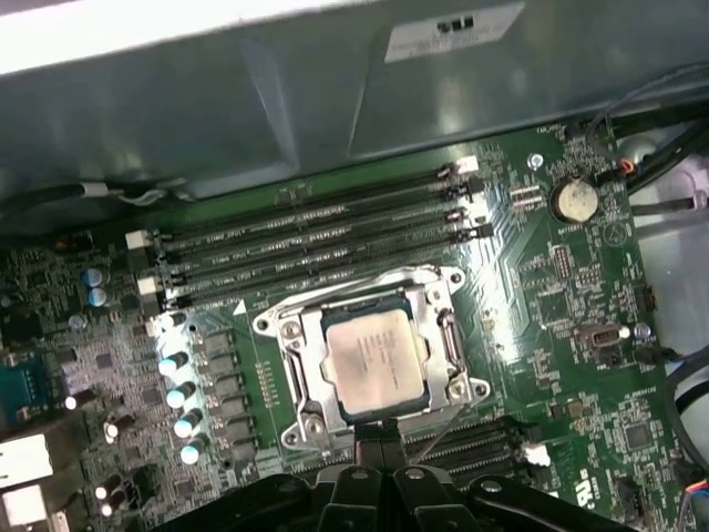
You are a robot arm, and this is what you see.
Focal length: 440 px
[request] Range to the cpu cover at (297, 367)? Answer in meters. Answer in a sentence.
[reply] In camera coordinates, the cpu cover at (297, 367) has a depth of 0.203m.
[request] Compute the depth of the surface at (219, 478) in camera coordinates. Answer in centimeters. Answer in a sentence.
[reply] From the lens, the surface at (219, 478) is about 20.6cm away.
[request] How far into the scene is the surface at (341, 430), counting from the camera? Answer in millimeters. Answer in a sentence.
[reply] From the viewpoint of this photo, the surface at (341, 430) is 207mm away.
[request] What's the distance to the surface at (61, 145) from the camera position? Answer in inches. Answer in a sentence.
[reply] In this image, the depth of the surface at (61, 145) is roughly 4.6in.
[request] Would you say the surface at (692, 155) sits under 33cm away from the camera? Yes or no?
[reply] Yes
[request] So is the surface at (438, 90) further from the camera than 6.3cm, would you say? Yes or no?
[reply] Yes
